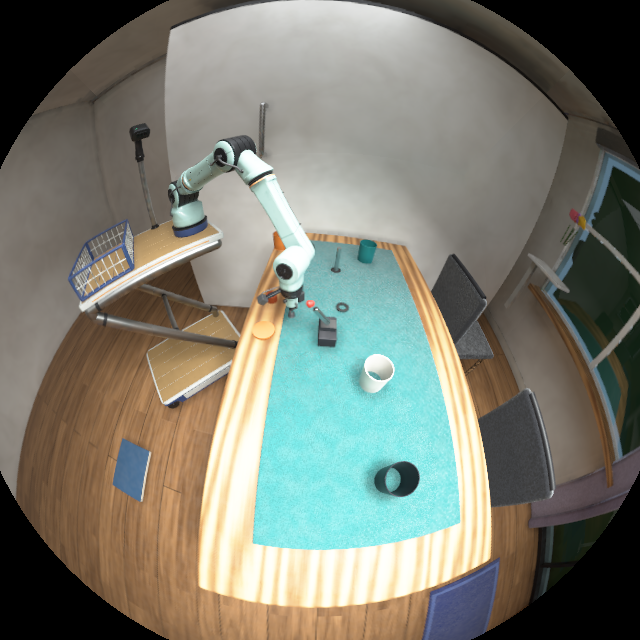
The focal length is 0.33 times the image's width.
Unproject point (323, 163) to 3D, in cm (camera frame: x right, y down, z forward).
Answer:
(1.9, -86.5, 95.9)

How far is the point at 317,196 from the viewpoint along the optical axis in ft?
3.649

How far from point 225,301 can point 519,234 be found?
259.3 centimetres

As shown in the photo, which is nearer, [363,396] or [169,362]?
[363,396]

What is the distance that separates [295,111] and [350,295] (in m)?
1.028

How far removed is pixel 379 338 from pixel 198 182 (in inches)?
33.44

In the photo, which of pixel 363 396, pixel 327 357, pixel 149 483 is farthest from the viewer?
pixel 149 483

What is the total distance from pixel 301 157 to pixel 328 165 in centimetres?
15.7

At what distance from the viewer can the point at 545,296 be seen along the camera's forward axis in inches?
43.71

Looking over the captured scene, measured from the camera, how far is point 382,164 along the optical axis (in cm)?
93.7

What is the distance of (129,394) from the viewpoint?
43.68 inches

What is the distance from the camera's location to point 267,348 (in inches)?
26.85

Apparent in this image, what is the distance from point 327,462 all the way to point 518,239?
2.000m

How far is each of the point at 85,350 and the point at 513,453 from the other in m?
3.239

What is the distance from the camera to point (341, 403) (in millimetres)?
569

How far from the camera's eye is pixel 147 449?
0.893 metres

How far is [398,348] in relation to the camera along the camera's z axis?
0.717m

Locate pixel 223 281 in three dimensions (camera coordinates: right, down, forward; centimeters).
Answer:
(-78.9, -31.5, 160.4)

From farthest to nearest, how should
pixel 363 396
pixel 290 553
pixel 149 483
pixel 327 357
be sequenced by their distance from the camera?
1. pixel 149 483
2. pixel 327 357
3. pixel 363 396
4. pixel 290 553

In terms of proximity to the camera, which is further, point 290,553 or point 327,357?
point 327,357

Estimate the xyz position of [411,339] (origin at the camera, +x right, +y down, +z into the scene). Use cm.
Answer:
(34.4, 7.3, 75.0)

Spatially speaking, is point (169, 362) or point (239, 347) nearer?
point (239, 347)

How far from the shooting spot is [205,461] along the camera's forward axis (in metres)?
0.953
